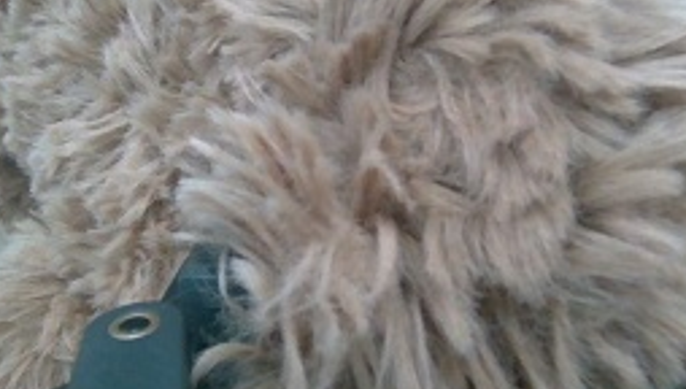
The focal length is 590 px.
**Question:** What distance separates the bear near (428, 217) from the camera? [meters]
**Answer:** about 0.069 m

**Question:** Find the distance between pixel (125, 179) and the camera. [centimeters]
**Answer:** about 9.3 cm

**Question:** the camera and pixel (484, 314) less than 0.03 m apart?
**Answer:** nope

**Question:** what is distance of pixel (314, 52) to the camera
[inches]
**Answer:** about 3.1 in

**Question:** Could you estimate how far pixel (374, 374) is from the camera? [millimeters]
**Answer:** about 67 mm

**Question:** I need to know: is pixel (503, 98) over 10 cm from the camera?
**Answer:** nope

